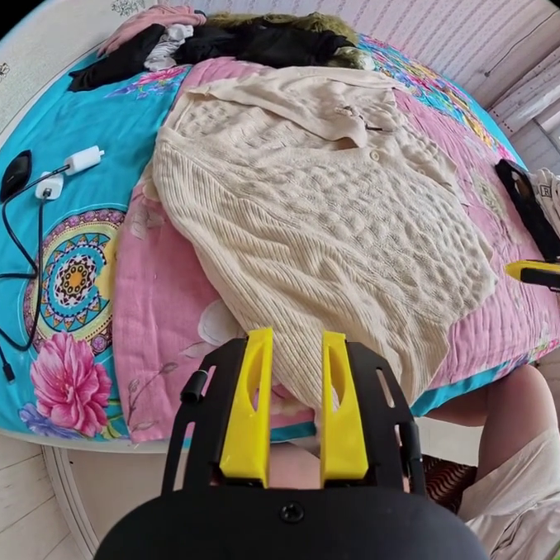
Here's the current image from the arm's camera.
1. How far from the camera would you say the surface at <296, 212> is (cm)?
25.8 centimeters
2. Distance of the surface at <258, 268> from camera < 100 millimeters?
No
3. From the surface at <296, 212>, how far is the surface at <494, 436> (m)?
0.596 meters
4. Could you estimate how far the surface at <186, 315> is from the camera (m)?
0.210 meters
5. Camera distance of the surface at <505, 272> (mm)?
365 millimeters
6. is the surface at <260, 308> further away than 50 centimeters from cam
No
